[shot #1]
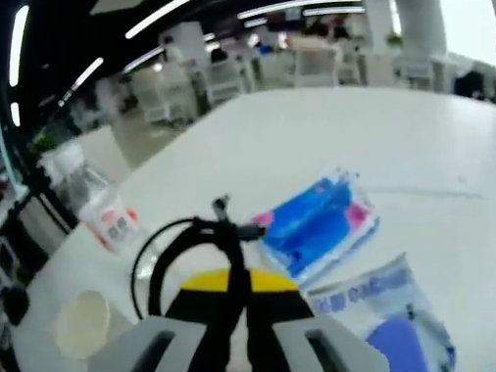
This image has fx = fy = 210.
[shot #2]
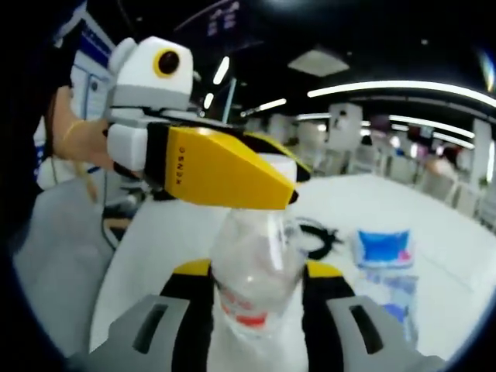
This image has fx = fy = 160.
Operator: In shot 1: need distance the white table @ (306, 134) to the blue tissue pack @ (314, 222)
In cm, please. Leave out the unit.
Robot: 26.6
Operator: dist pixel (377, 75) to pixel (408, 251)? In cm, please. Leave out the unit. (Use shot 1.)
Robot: 290.1
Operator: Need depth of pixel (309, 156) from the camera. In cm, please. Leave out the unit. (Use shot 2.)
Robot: 295.9
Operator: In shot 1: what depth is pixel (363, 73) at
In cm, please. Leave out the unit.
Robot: 215.5
